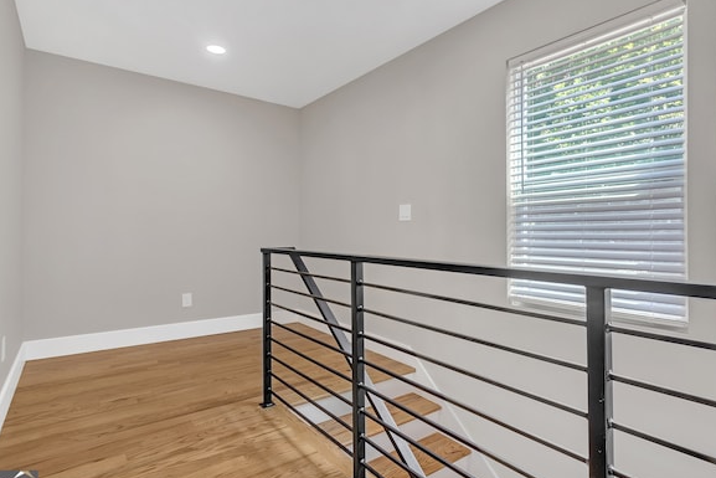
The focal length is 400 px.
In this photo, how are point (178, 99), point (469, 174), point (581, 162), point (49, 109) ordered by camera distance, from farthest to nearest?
1. point (178, 99)
2. point (49, 109)
3. point (469, 174)
4. point (581, 162)

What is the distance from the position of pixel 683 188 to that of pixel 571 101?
27.9 inches

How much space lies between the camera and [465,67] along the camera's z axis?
2670mm

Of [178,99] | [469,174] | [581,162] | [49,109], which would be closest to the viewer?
[581,162]

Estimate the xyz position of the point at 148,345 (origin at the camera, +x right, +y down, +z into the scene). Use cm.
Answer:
(-185, 94, 357)

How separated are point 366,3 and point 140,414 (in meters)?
2.76

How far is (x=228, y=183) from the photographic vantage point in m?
4.07

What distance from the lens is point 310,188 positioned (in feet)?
14.2

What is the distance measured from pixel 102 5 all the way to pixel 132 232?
1817 millimetres

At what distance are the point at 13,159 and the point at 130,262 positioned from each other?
1.23m

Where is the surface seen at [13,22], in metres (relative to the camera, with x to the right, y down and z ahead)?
(-2.11, -1.32, 2.42)

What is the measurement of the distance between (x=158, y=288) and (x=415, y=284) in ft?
7.70

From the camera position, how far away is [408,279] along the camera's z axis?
3143 millimetres

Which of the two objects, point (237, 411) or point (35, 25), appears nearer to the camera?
point (237, 411)

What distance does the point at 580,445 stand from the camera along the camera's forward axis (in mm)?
2165

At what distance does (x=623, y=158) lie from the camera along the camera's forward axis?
195 cm

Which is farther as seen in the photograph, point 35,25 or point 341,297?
point 341,297

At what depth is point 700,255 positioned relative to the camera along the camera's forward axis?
170 cm

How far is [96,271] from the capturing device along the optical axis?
11.1ft

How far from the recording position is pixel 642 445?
1.91m

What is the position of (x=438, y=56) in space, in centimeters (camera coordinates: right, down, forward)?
(58, -130, 285)

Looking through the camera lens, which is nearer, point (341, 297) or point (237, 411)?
point (237, 411)

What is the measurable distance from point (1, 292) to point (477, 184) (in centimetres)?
286
